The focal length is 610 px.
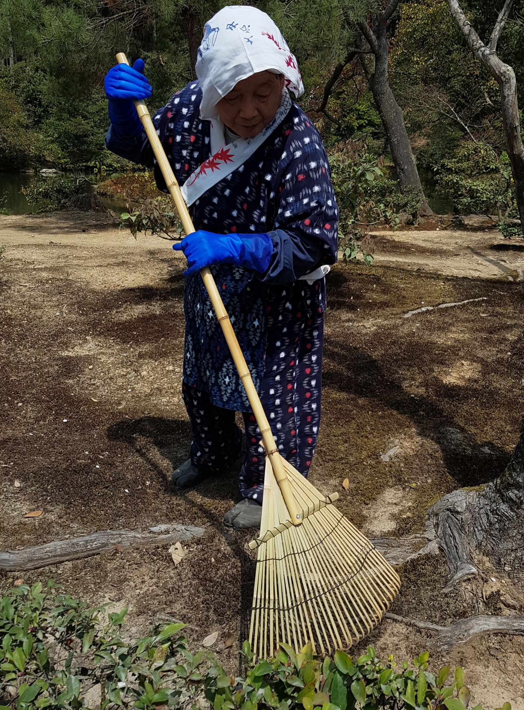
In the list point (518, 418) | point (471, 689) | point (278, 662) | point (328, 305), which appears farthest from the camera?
point (328, 305)

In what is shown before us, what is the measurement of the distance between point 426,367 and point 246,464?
1.78 metres

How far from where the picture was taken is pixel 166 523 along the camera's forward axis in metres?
2.33

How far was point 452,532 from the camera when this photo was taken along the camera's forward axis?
7.00ft

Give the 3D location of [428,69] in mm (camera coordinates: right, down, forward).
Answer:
(4432, -7598, 16011)

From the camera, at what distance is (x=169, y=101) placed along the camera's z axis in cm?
209

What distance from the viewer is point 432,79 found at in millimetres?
16409

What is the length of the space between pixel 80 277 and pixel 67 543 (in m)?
3.79

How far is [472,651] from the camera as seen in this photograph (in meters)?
1.77

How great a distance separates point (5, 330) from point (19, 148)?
20034 millimetres

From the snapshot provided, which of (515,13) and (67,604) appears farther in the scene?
(515,13)

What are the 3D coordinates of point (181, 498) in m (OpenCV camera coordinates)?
(-0.32, 0.58, 2.49)

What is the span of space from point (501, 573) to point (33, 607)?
1.38 m

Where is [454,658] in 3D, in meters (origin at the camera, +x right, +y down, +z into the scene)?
(0.53, 0.84, 1.75)

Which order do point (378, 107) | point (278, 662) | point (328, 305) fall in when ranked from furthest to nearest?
point (378, 107)
point (328, 305)
point (278, 662)

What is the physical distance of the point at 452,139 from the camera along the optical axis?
17.0m

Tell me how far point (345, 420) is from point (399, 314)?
1.84m

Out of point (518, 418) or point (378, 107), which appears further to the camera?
point (378, 107)

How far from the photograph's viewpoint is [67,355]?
12.6 feet

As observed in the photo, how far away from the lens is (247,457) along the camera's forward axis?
2265mm

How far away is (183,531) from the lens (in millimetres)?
2269

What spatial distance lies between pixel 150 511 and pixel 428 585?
1.06 metres

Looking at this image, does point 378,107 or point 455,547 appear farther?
point 378,107
